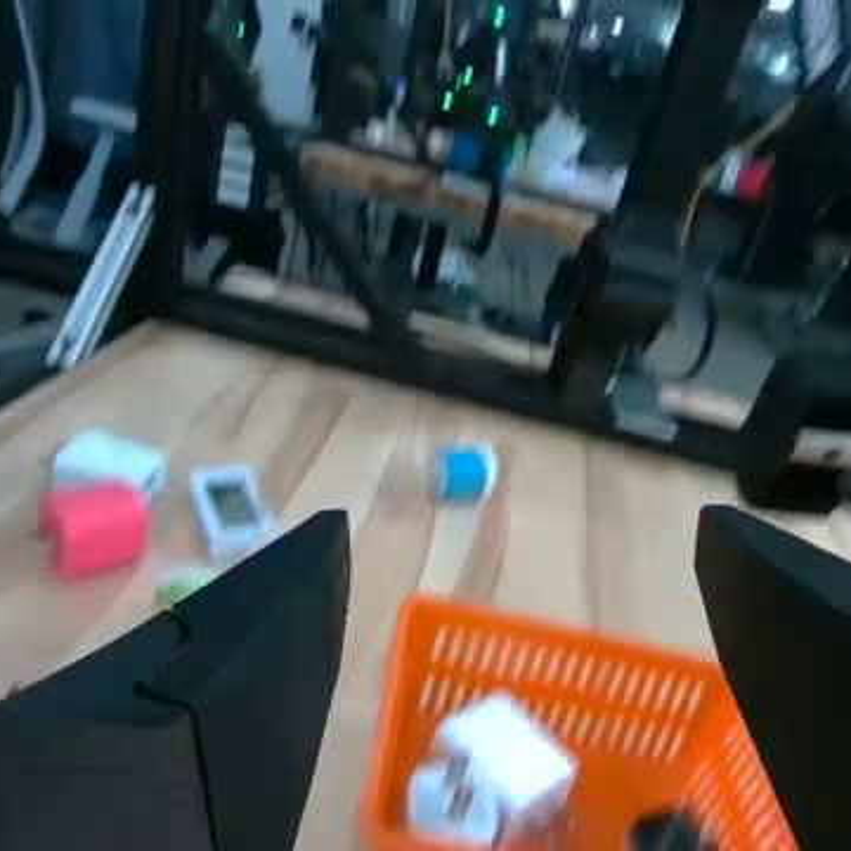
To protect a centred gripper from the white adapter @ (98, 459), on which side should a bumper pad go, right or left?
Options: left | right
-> left
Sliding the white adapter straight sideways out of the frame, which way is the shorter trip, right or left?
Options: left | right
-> left
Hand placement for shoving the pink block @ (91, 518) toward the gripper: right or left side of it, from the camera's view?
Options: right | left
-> left
